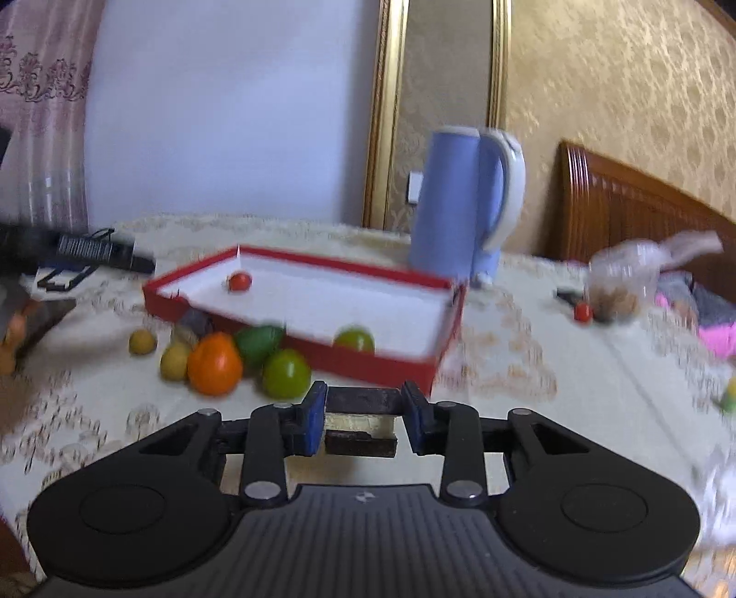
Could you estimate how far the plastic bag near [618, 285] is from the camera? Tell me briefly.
I'd say 36.2cm.
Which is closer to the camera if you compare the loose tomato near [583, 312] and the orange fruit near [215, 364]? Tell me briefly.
The orange fruit.
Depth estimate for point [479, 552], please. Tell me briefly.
4.0cm, roughly.
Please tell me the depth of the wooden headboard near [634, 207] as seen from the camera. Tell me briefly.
It's about 90.5cm away.
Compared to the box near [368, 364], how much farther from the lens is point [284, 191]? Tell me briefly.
Close to 83.3cm.
